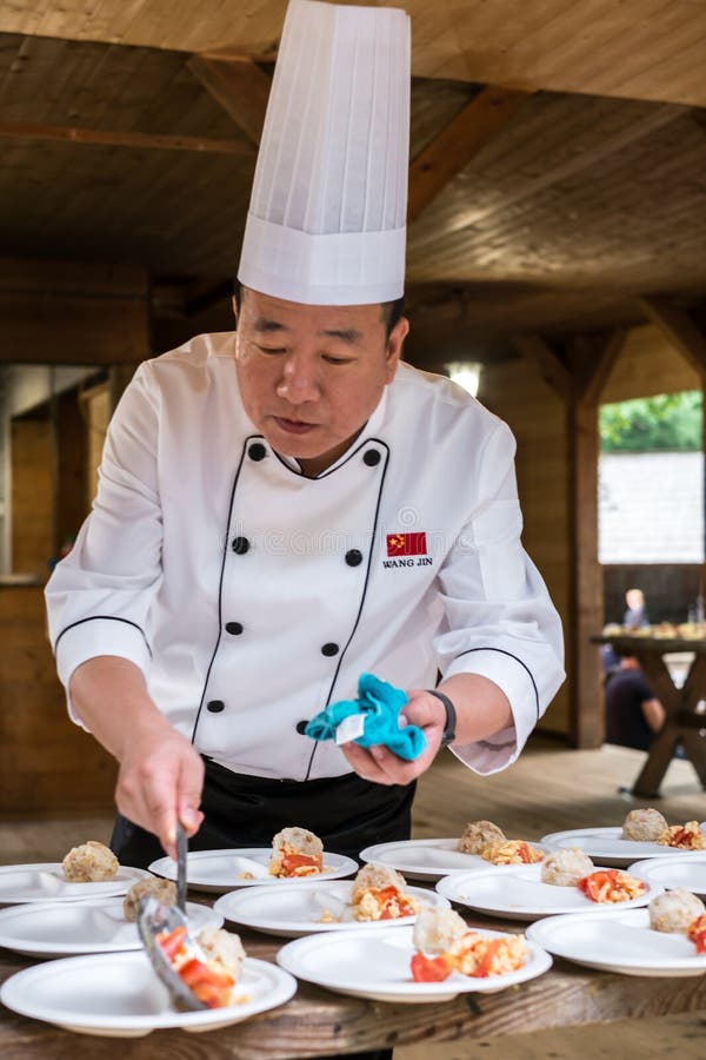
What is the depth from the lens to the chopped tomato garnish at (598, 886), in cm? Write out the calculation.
Opposite edges: (577, 886), (617, 886)
True size across the view ≈ 4.6 cm
Size in pixels = 617 - 577 = 40 px
Focal length ≈ 1330 px
Distance = focal length × true size / size in pixels = 1330 × 4.6 / 40 = 152.9 cm
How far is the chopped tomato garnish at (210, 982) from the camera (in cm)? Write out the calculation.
Opposite edges: (183, 983), (234, 983)
True size across the view ≈ 4.4 cm
Size in pixels = 234 - 183 = 51 px
Distance = focal length × true size / size in pixels = 1330 × 4.4 / 51 = 114.7 cm
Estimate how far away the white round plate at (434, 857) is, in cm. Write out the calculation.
Opposite edges: (364, 863), (481, 857)
True size across the view ≈ 15.4 cm
Size in pixels = √((481 - 364)² + (863 - 857)²) = 117 px
Distance = focal length × true size / size in pixels = 1330 × 15.4 / 117 = 175.1 cm
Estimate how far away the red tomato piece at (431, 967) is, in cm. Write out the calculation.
Opposite edges: (409, 967), (453, 967)
True size across the view ≈ 4.0 cm
Size in pixels = 453 - 409 = 44 px
Distance = focal length × true size / size in pixels = 1330 × 4.0 / 44 = 120.9 cm
